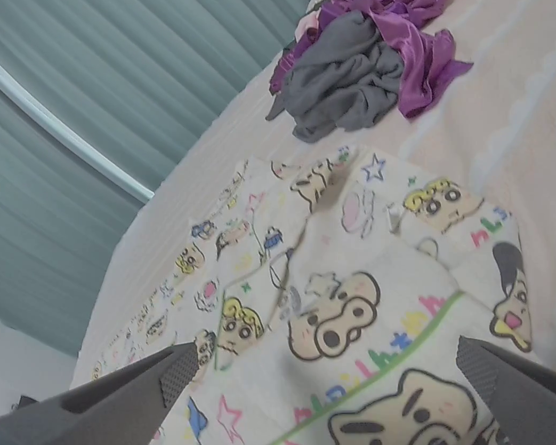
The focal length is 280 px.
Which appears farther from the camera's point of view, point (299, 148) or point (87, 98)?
point (87, 98)

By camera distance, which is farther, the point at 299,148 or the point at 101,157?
the point at 101,157

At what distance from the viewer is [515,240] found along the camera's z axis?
3.73 inches

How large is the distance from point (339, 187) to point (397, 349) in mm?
137

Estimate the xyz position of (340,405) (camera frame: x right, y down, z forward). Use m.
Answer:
(0.024, 0.078, 0.103)

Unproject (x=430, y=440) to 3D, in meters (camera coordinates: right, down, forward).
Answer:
(0.052, 0.080, 0.074)

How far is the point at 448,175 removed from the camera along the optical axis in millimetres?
146

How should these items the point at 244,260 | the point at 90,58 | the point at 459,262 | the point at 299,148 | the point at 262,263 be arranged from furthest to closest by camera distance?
the point at 90,58 > the point at 299,148 > the point at 244,260 > the point at 262,263 > the point at 459,262

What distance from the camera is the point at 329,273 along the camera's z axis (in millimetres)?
168

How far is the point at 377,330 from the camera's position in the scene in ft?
0.37

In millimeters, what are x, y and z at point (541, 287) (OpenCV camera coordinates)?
(103, 28, 78)

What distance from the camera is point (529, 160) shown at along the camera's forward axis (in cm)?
10.4

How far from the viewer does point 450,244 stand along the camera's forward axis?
12.1 cm

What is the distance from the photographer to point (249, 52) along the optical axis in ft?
4.75

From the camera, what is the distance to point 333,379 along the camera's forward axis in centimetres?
11.2

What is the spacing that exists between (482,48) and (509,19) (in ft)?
0.19

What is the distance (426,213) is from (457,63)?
0.521 feet

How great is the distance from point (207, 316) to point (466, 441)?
0.24 meters

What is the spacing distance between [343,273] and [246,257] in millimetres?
117

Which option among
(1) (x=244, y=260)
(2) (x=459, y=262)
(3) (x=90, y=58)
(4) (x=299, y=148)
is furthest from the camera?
(3) (x=90, y=58)

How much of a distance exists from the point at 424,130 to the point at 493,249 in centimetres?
11.7

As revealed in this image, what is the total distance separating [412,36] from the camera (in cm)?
20.1

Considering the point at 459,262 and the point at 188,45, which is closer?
the point at 459,262
